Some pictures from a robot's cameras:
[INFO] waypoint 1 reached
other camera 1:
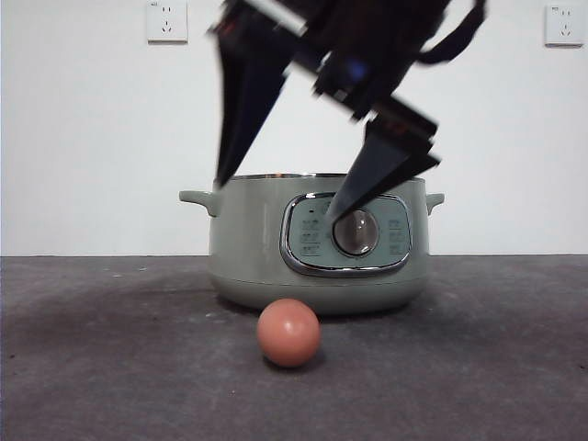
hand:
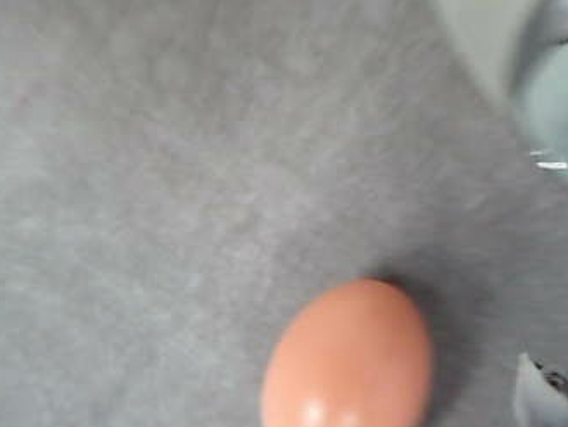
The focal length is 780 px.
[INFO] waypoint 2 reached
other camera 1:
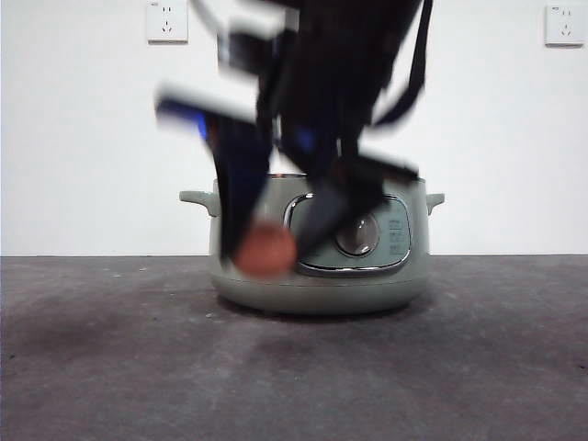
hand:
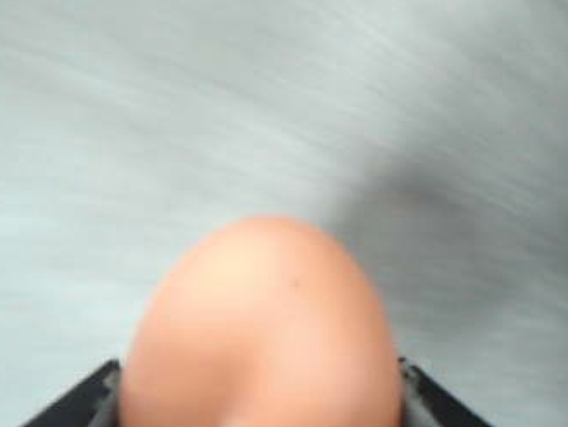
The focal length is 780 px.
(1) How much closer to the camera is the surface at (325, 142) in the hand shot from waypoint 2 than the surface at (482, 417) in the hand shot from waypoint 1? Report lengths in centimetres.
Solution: 3.6
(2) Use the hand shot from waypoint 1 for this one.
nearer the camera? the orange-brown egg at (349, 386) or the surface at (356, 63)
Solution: orange-brown egg at (349, 386)
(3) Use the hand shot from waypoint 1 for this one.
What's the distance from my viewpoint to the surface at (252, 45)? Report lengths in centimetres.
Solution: 26.7
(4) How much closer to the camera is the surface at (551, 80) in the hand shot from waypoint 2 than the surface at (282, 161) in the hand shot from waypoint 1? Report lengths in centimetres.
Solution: 7.2
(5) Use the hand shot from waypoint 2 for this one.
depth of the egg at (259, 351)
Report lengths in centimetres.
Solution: 10.2
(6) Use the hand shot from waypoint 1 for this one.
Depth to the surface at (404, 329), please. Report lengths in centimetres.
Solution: 21.1
